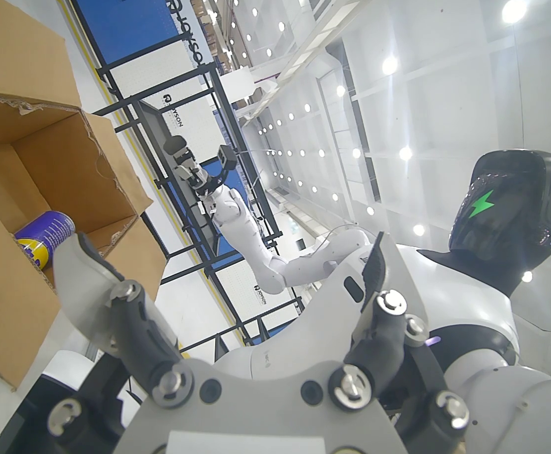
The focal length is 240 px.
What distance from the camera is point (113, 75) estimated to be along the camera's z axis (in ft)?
8.19

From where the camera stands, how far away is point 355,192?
654.1 cm

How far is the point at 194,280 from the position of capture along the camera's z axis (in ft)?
9.74

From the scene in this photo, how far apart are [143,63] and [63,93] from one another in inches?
116.99

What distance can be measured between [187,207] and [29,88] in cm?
79.4

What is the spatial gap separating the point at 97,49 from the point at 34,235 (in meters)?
3.32

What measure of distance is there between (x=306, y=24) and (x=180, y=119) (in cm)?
432.7

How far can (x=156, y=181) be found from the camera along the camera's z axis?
3083 mm

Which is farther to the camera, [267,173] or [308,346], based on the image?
[267,173]

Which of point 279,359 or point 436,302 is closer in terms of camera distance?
point 436,302

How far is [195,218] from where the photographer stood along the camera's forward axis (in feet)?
3.58

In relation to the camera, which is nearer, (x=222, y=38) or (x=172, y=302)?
(x=172, y=302)

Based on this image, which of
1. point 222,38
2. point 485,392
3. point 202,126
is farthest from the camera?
point 222,38

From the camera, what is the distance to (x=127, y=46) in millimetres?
2440

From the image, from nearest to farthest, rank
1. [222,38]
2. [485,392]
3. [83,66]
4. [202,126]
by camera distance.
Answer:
1. [485,392]
2. [83,66]
3. [202,126]
4. [222,38]

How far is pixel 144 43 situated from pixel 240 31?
16.276 ft

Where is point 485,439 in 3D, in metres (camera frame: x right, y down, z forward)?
(0.214, 0.216, 0.223)

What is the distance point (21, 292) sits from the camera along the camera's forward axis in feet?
0.58

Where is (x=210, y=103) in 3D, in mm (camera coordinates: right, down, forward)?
(-836, -1594, 2966)

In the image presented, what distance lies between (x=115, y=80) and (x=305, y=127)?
5250mm

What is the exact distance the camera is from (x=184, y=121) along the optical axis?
9.382 ft

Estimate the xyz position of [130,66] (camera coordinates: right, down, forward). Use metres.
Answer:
(-1.659, -1.848, 2.505)

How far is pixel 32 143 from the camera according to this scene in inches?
15.66
